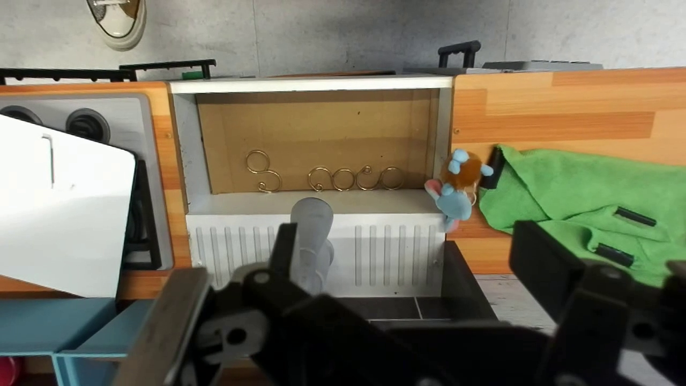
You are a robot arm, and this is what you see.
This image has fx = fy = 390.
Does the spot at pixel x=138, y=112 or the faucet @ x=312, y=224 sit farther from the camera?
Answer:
the spot at pixel x=138, y=112
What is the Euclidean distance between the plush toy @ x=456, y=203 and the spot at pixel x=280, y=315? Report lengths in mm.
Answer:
363 mm
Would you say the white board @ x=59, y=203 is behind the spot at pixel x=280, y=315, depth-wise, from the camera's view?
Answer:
yes
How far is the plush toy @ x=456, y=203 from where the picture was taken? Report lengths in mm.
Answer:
430 mm
